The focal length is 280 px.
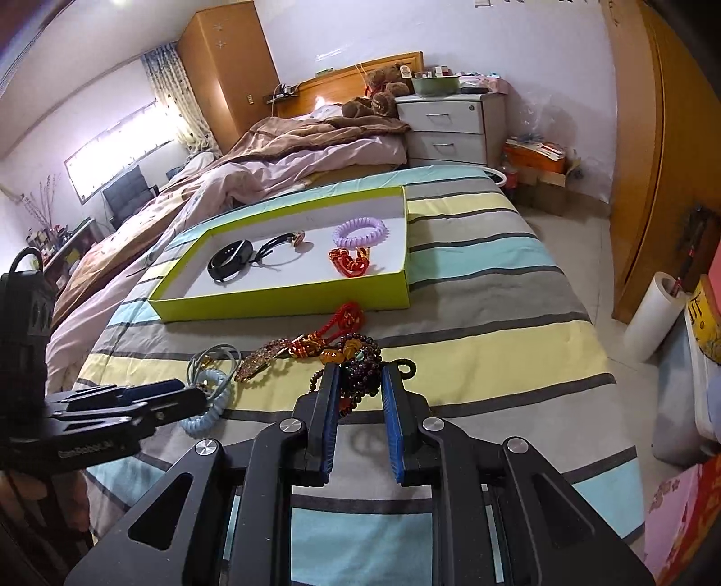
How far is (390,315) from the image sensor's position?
196 millimetres

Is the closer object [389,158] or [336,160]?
[336,160]

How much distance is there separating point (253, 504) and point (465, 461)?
0.171 feet

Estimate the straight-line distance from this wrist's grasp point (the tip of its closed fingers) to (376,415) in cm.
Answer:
3.3

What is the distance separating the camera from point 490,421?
12.6 centimetres

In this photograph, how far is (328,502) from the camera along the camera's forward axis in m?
0.114

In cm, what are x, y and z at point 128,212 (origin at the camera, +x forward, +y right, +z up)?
(178.8, -210.9, 83.1)

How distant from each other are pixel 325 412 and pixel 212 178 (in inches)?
33.86

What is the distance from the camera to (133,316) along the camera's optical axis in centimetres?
30.0

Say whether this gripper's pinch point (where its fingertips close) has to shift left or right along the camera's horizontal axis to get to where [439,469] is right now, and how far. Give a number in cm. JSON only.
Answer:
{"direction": "right", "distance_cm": 2.0}

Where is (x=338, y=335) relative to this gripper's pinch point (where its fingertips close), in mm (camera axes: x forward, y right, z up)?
(63, -15, 14)

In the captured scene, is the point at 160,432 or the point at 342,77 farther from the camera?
the point at 342,77

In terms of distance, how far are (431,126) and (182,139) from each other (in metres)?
2.551

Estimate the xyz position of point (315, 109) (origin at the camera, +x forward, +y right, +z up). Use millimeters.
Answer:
(1782, -337, 1523)

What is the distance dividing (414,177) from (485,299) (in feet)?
0.837

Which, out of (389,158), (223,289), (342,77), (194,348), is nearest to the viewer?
(194,348)

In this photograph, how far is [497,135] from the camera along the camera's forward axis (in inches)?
38.77

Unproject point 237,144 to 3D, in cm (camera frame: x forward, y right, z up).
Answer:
(184.0, -98.4, 128.9)

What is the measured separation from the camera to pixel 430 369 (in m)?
0.159

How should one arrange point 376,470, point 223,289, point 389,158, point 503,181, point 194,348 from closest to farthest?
point 376,470 < point 194,348 < point 223,289 < point 503,181 < point 389,158

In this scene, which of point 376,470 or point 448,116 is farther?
point 448,116

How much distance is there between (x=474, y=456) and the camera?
60mm

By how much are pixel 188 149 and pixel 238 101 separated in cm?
86.0

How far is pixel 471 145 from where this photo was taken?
0.950 metres

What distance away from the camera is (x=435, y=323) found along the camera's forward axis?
7.13 inches

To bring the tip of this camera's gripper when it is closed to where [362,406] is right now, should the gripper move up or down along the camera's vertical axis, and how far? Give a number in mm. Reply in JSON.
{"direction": "down", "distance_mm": 24}

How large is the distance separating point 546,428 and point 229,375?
0.210 meters
